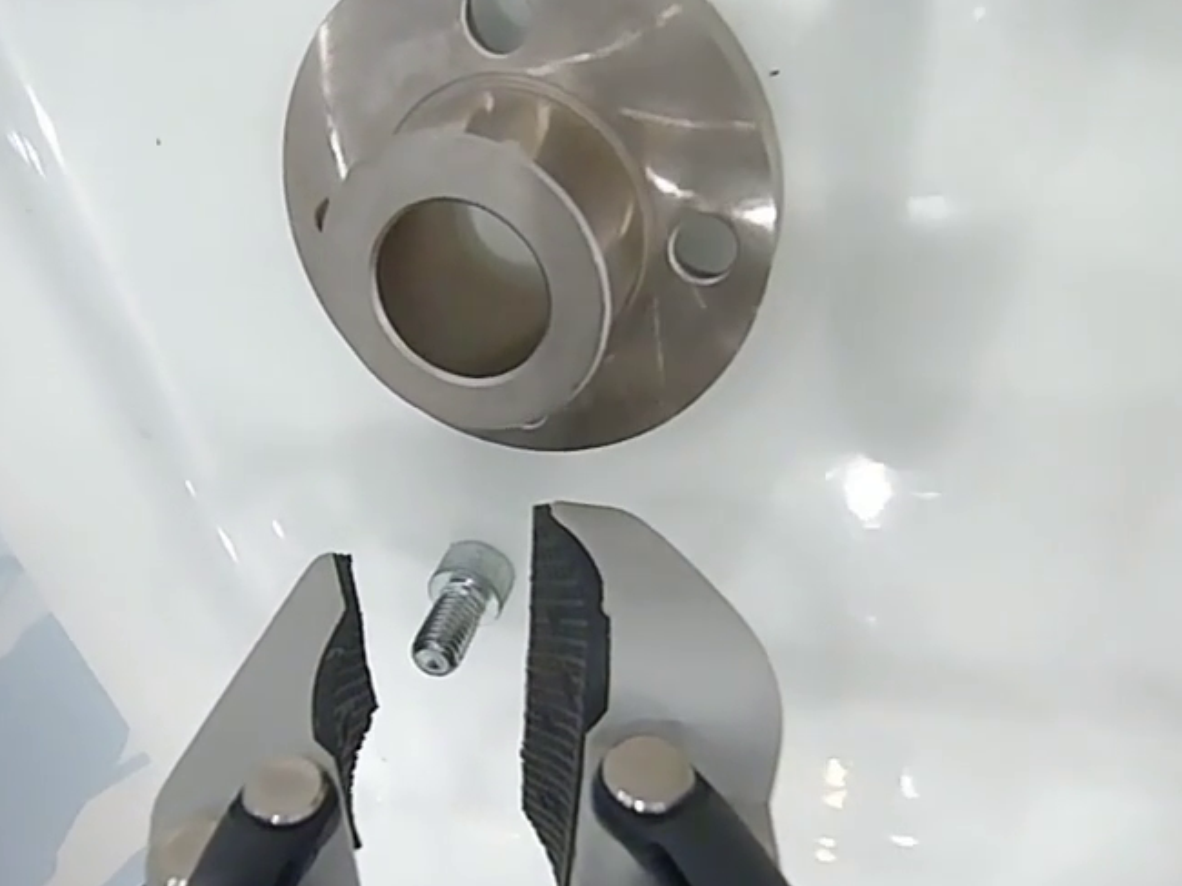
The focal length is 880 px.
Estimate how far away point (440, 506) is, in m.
0.14
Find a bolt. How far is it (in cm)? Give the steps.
Pixel: (455, 606)
Edge pixels: (416, 666), (495, 548)
Size in the image = sqrt((495 - 416)**2 + (666 - 548)**2) = 142 px
Actual size ~ 2.3 cm
Distance = focal length * actual size / size in the image = 880 * 2.3 / 142 = 14.3 cm
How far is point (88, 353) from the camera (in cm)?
13.6
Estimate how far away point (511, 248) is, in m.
0.08
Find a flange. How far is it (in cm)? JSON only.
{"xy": [524, 206], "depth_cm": 7.7}
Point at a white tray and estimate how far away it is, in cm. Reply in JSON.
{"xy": [1039, 599], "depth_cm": 11.4}
